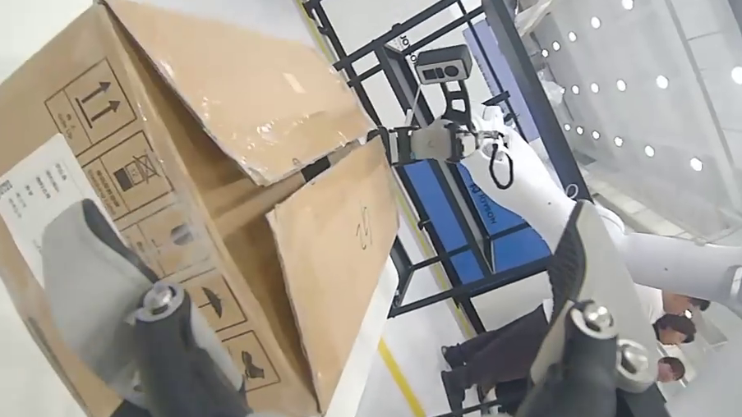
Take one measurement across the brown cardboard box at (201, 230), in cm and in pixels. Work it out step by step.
Physical size ≈ 22.9 cm
Edges: (75, 20), (312, 414)
Size in pixels = √((312 - 75)² + (414 - 20)²) = 460 px
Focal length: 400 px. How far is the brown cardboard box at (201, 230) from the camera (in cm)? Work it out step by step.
Distance from the camera = focal length · physical size / size in pixels = 400 · 22.9 / 460 = 19.9 cm
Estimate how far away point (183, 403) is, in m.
0.06
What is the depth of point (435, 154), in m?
0.51
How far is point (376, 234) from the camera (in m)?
0.36
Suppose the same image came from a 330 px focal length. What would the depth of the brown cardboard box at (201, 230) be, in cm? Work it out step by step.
Distance from the camera = focal length · physical size / size in pixels = 330 · 22.9 / 460 = 16.4 cm
